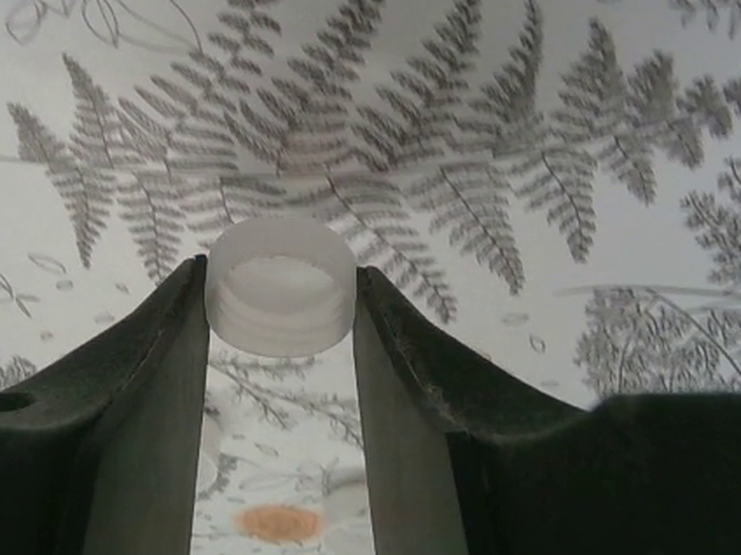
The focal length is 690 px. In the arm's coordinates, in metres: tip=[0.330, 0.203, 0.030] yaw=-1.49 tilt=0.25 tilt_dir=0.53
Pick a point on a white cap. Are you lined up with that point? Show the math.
White cap: pixel (280, 278)
Going straight down, the gripper lands at: (281, 275)
Error right in the image ~ 0.001 m
Error up in the image ~ 0.007 m
Image right, in the arm's axes = (cos(yaw), sin(yaw)) = (cos(-1.49), sin(-1.49)) = (0.081, -0.997)
Image up, in the arm's axes = (-sin(yaw), cos(yaw)) = (0.997, 0.081)
Move = error right * image right + error up * image up = 0.001 * (0.081, -0.997) + 0.007 * (0.997, 0.081) = (0.007, 0.000) m
Target = tip + move = (0.330, 0.203) + (0.007, 0.000) = (0.337, 0.203) m
Length of the move = sqrt(0.007**2 + 0.000**2) = 0.007 m
Lined up (within 0.02 m)? 0.007 < 0.02, so yes
